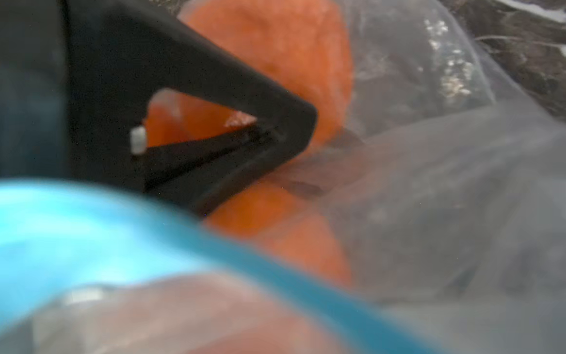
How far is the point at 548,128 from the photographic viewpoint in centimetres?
16.3

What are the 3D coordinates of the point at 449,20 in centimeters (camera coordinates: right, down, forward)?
(8.3, -7.6, 18.4)

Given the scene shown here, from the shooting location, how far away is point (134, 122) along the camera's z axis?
0.196 ft

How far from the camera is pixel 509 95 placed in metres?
0.170

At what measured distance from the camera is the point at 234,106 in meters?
0.082

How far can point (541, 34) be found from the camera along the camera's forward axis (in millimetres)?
179

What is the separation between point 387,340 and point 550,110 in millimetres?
118

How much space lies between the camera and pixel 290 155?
11.3 cm

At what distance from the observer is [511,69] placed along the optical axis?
0.574ft

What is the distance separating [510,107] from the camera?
0.551ft

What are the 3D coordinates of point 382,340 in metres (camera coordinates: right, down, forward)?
(0.035, 0.057, 0.134)

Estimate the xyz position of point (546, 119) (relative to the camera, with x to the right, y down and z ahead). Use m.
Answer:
(0.111, -0.024, 0.165)

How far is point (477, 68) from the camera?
17.5cm
